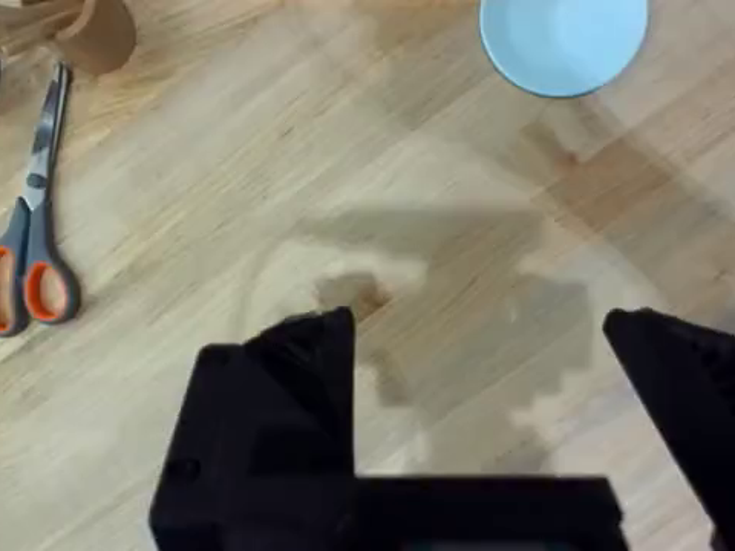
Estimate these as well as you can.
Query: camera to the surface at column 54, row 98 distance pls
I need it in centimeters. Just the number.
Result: 41.9
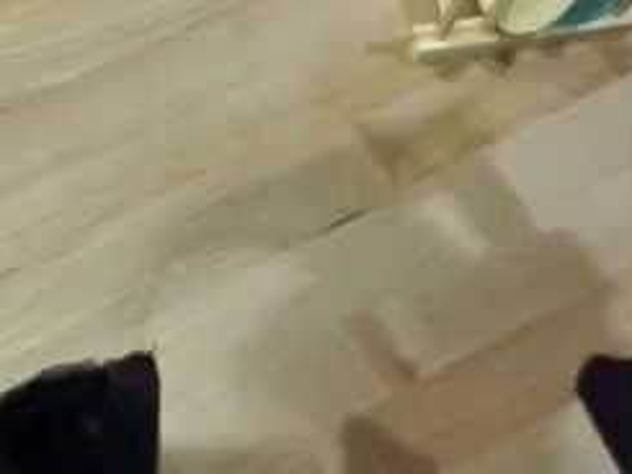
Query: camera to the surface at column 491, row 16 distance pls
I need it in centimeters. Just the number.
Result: 52.2
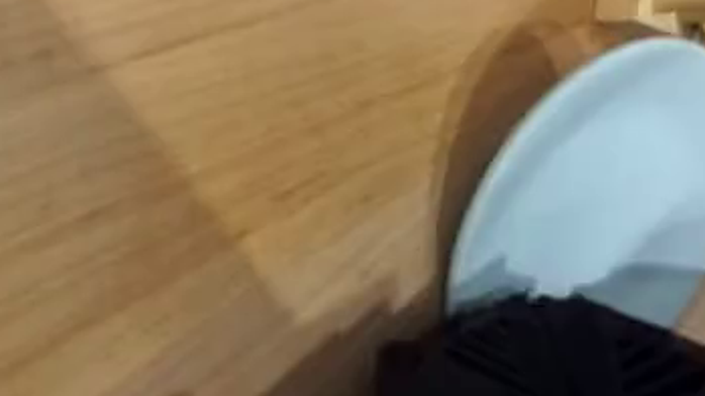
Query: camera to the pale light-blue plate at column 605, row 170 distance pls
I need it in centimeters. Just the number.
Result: 19.3
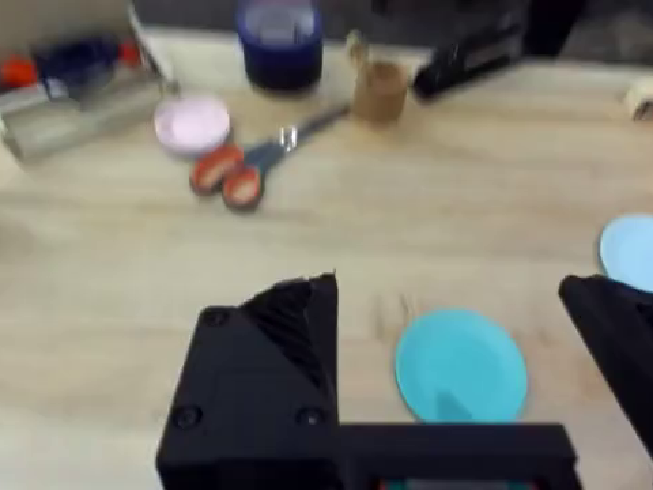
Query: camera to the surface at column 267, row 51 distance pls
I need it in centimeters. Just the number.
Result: 54.3
